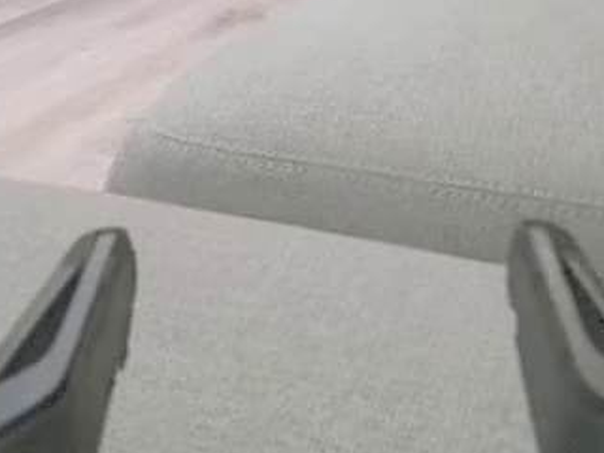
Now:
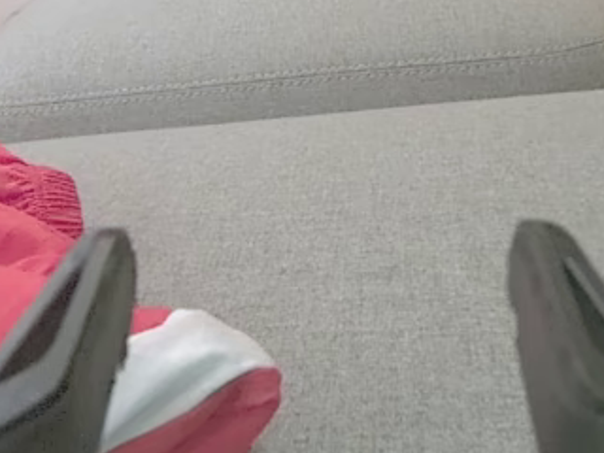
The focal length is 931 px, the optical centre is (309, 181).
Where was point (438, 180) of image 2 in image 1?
out of view
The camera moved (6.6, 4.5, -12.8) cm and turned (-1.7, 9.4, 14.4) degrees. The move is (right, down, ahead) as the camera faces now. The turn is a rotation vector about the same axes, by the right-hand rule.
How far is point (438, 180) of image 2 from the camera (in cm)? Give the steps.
In image 1: out of view, so can't triangulate
Estimated depth: about 37.3 cm
